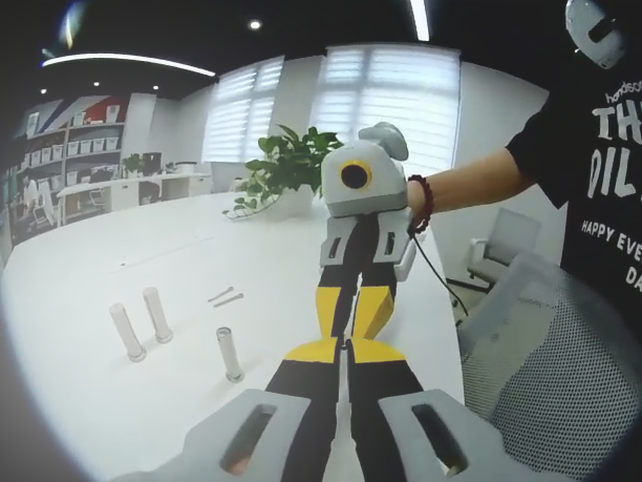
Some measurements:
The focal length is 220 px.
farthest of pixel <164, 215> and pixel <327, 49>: Pixel <327, 49>
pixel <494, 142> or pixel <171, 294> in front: Pixel <171, 294>
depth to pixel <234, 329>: 247 mm
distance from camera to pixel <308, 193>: 845 mm
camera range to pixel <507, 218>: 1508 mm
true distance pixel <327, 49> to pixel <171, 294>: 3390 mm
